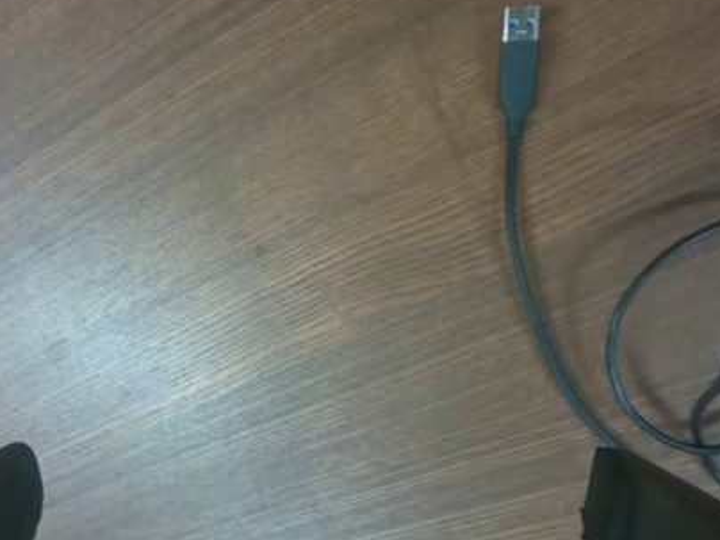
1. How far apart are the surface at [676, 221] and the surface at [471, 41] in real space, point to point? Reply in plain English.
approx 10.9 cm
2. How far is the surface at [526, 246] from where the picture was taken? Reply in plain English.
It's roughly 24.4 cm from the lens.
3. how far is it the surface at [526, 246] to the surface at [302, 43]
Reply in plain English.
I get 13.3 cm.
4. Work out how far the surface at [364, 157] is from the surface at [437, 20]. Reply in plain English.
roughly 6.5 cm
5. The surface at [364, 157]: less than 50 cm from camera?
Yes.
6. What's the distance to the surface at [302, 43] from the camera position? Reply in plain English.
25.7 cm, roughly.
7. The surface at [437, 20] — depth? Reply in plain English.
The depth is 24.5 cm.
